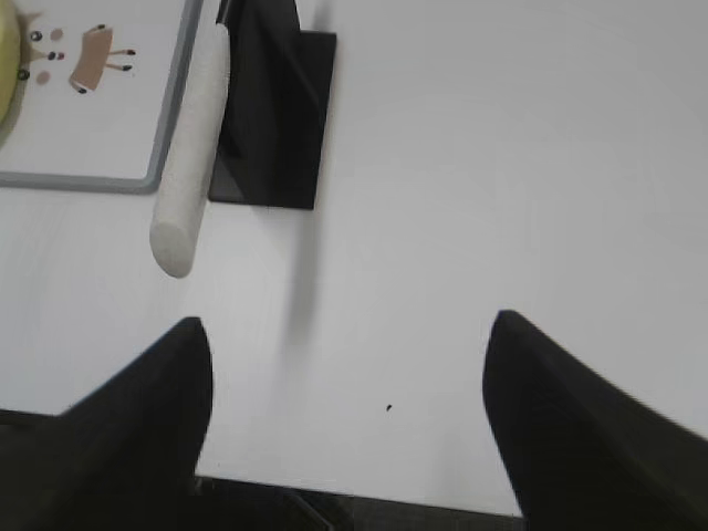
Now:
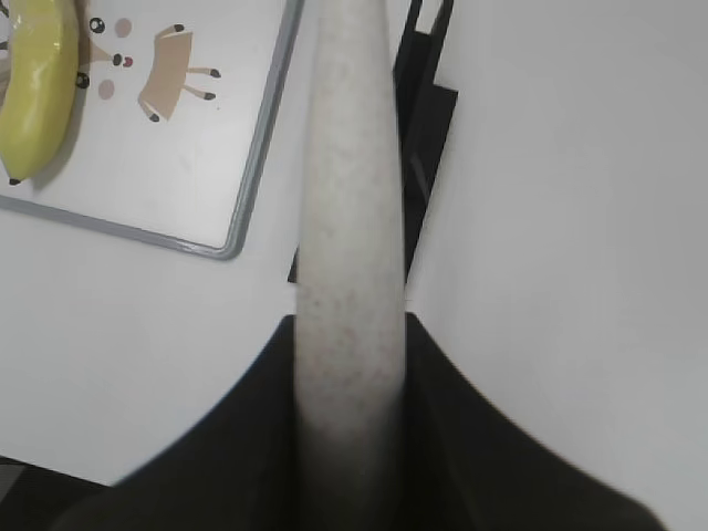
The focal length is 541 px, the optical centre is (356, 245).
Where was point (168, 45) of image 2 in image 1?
[93, 39]
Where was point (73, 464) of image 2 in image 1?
[7, 399]
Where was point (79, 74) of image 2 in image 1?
[20, 70]
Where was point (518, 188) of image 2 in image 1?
[400, 95]
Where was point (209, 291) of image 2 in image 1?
[134, 221]
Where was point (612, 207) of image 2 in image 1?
[486, 96]
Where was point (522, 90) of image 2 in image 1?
[388, 24]
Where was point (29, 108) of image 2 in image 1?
out of view
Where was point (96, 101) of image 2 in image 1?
[35, 87]
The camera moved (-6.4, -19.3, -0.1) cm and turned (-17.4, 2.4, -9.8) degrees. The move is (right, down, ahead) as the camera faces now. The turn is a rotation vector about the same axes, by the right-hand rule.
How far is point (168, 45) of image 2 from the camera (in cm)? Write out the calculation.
In image 1: (93, 39)
Lens distortion: small
Corrected for the turn = (93, 39) rotated by (17.4, -2.4, 9.8) degrees = (70, -248)
Disparity in y = -248 - 45 = -293 px
Pixels from centre = -248 - 245 = -493 px
Depth = (focal length × move down - pixels from centre × move ahead) / disparity = (541 × (-19.3) - (-493) × (-0.1)) / (-293) = (-10441.3 - 49.3) / (-293) = -10490.6 / (-293) = 35.8 cm
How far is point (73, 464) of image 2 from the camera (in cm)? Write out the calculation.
In image 1: (7, 399)
Lens distortion: small
Corrected for the turn = (7, 399) rotated by (17.4, -2.4, 9.8) degrees = (-25, 170)
Disparity in y = 170 - 464 = -294 px
Pixels from centre = 170 - 245 = -75 px
Depth = (focal length × move down - pixels from centre × move ahead) / disparity = (541 × (-19.3) - (-75) × (-0.1)) / (-294) = (-10441.3 - 7.5) / (-294) = -10448.8 / (-294) = 35.5 cm
